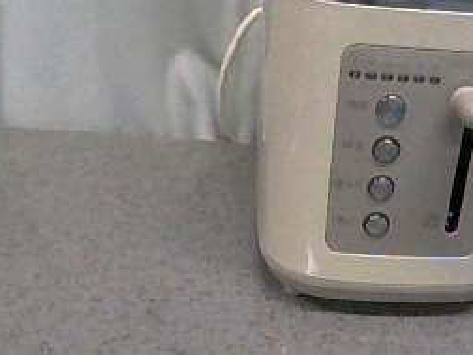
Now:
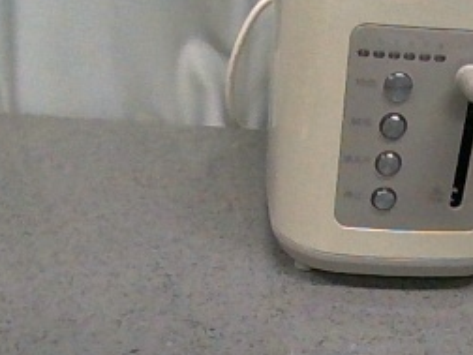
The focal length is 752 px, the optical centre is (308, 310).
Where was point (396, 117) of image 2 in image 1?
[389, 140]
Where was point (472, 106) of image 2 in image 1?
[468, 130]
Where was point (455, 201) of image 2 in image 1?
[450, 227]
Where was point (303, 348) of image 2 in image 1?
out of view
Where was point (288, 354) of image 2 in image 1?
out of view
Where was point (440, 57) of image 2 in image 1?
[434, 79]
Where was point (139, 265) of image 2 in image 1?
[123, 289]
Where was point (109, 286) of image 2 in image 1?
[91, 312]
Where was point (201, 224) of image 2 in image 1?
[189, 244]
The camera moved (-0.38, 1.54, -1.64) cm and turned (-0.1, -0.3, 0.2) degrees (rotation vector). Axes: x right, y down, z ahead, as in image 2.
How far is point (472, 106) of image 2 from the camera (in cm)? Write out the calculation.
In image 1: (468, 130)
Lens distortion: small
Corrected for the turn = (468, 130) rotated by (0.1, 0.3, -0.2) degrees = (472, 128)
Parallax in y = 128 - 106 = 22 px
Pixels from centre = 128 - 310 = -182 px
Depth = (focal length * move down - pixels from centre * move ahead) / parallax = (752 * 1.54 - (-182) * (-1.64)) / 22 = (1158.08 - 298.48) / 22 = 859.6 / 22 = 39.1 cm
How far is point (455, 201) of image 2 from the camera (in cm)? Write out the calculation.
In image 1: (450, 227)
Lens distortion: small
Corrected for the turn = (450, 227) rotated by (0.1, 0.3, -0.2) degrees = (454, 225)
Parallax in y = 225 - 201 = 24 px
Pixels from centre = 225 - 310 = -85 px
Depth = (focal length * move down - pixels from centre * move ahead) / parallax = (752 * 1.54 - (-85) * (-1.64)) / 24 = (1158.08 - 139.4) / 24 = 1018.68 / 24 = 42.4 cm
